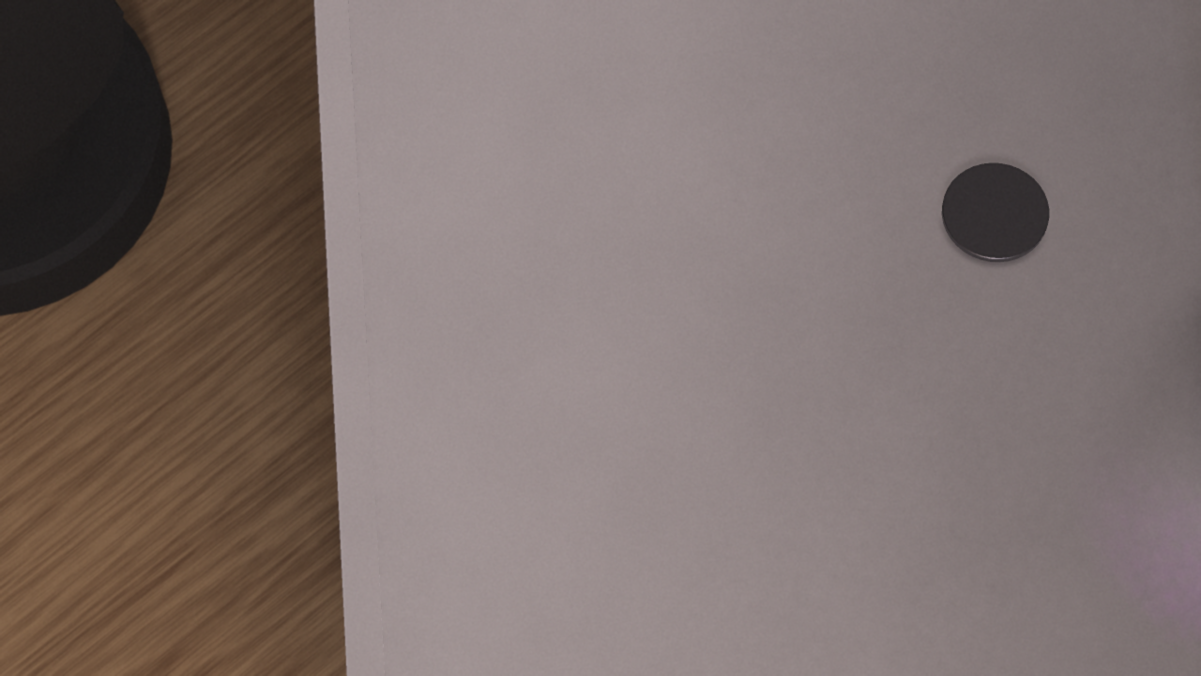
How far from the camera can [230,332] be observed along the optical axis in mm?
1066

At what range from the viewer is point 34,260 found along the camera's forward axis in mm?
1041

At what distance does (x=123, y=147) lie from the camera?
3.475ft

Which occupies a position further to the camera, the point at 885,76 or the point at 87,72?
the point at 87,72

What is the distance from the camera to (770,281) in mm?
638

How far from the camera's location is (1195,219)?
64.3 cm

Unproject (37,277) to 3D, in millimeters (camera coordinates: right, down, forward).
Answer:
(-215, -23, 1045)

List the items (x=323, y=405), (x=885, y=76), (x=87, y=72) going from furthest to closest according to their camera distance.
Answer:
1. (x=323, y=405)
2. (x=87, y=72)
3. (x=885, y=76)

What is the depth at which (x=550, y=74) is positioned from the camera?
0.66 m

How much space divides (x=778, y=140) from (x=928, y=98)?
0.04 metres

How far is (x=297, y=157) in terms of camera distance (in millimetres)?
1096

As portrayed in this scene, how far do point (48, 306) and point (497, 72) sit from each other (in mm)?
456

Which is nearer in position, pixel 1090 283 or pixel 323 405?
pixel 1090 283

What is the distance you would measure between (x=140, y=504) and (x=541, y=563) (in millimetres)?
457

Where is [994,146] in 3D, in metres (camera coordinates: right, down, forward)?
(0.094, -0.045, 0.651)

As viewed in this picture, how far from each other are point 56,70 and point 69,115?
31 millimetres

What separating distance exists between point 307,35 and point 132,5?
0.07 m

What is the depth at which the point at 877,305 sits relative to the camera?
2.085 feet

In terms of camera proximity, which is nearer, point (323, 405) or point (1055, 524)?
point (1055, 524)

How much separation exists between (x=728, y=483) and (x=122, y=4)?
57.9 cm

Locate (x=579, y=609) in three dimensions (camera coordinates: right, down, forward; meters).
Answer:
(-0.005, 0.060, 0.608)

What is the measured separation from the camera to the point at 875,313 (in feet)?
2.08

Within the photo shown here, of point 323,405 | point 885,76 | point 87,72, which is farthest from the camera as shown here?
point 323,405
